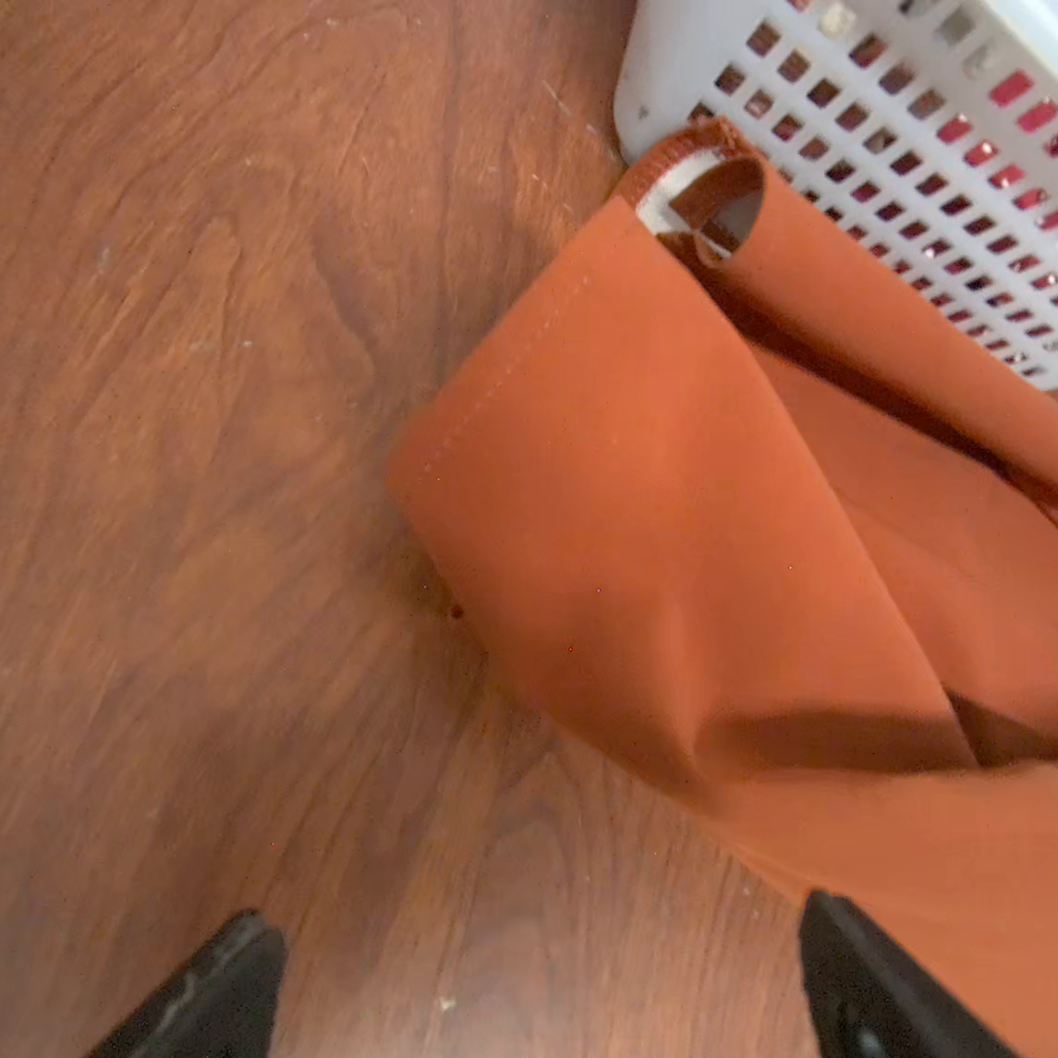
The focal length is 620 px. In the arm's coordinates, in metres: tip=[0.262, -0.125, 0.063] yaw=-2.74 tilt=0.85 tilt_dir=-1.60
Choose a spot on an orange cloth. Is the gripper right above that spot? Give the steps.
Orange cloth: pixel (798, 556)
Going straight down, the gripper lands at: (449, 869)
Gap right in the picture ~ 0.070 m
Gap up in the picture ~ 0.066 m
Picture right, in the arm's axes = (cos(yaw), sin(yaw)) = (cos(-2.74), sin(-2.74)) = (-0.920, -0.391)
Picture up, in the arm's axes = (-sin(yaw), cos(yaw)) = (0.391, -0.920)
Move = gap right * picture right + gap up * picture up = 0.070 * (-0.920, -0.391) + 0.066 * (0.391, -0.920) = (-0.039, -0.088) m
Target = tip + move = (0.262, -0.125) + (-0.039, -0.088) = (0.223, -0.213) m
Length of the move = sqrt((-0.039)**2 + (-0.088)**2) = 0.096 m
Lined up (within 0.02 m)? 0.096 >= 0.02, so no
